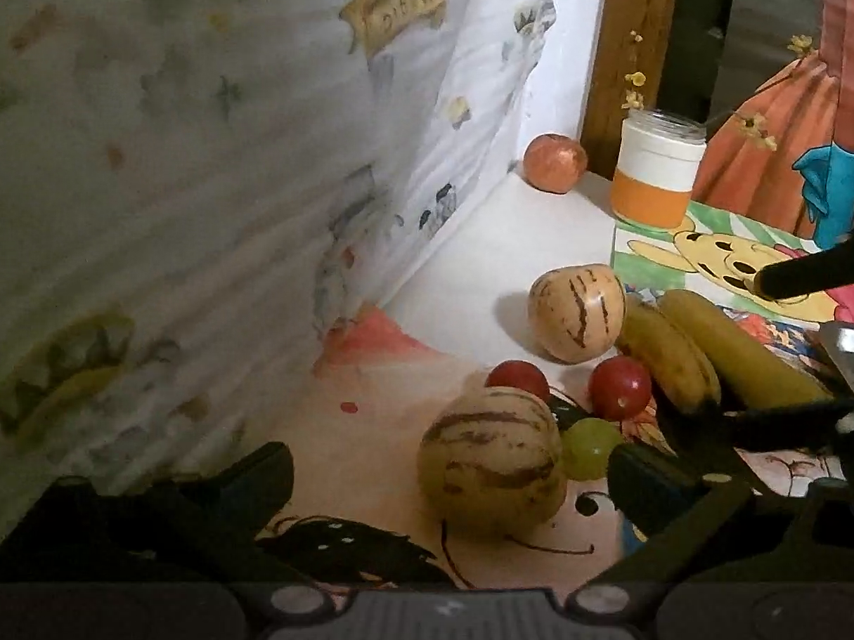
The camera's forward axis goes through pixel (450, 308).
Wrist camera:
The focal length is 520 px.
- With axes x right, y down, z forward, give the vector in m that goes from the camera to the striped pepino melon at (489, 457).
= (0.012, 0.040, 0.150)
- Determine the vector, in m, from the camera's origin to the green grape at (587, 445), with components along x right, y down, z forward.
= (0.054, 0.049, 0.196)
